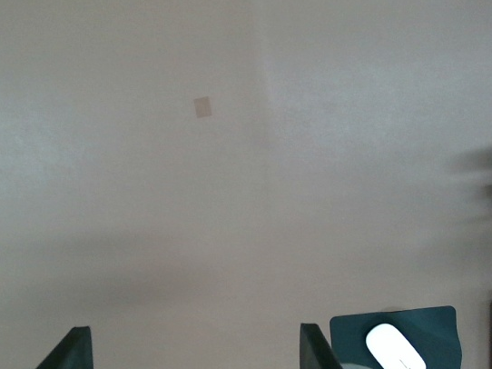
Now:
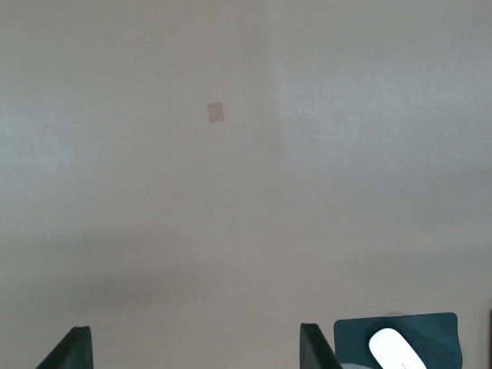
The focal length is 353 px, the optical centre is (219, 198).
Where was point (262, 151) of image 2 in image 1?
[252, 145]
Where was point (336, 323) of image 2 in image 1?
[332, 319]
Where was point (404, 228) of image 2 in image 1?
[399, 221]
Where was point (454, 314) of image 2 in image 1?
[452, 308]
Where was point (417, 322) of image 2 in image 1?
[414, 316]
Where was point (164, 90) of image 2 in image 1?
[149, 85]
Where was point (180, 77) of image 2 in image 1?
[165, 72]
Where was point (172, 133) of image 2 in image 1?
[158, 129]
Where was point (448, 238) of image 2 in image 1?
[445, 230]
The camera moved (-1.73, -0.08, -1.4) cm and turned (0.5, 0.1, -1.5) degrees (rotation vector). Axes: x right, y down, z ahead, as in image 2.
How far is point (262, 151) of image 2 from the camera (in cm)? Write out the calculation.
Same point in image 1: (252, 145)
Lens distortion: small
Corrected for the turn = (252, 145) rotated by (-0.5, -0.1, 1.5) degrees = (253, 149)
Shift in x = 253 - 262 = -9 px, too small to triangulate
Depth by eye ≈ 56.3 cm
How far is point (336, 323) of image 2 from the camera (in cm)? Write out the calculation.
Same point in image 1: (332, 319)
Lens distortion: small
Corrected for the turn = (332, 319) rotated by (-0.5, -0.1, 1.5) degrees = (328, 325)
Shift in x = 328 - 336 = -8 px, too small to triangulate
Depth by eye ≈ 58.4 cm
